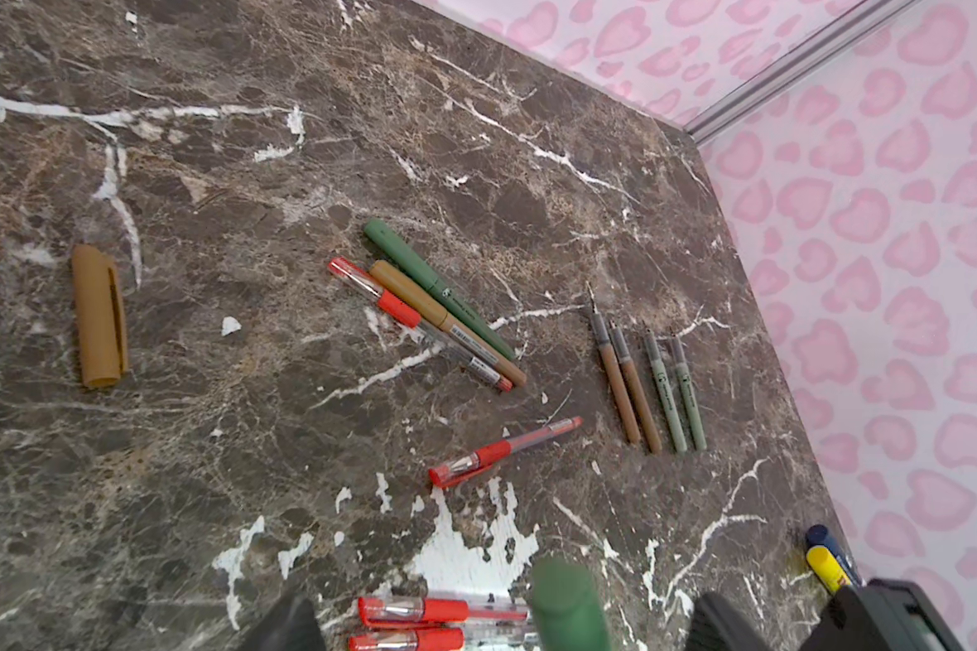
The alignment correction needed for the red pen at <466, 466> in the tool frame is 0.9 inches left and 6.0 inches down.
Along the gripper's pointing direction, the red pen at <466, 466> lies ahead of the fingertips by 8.1 inches.
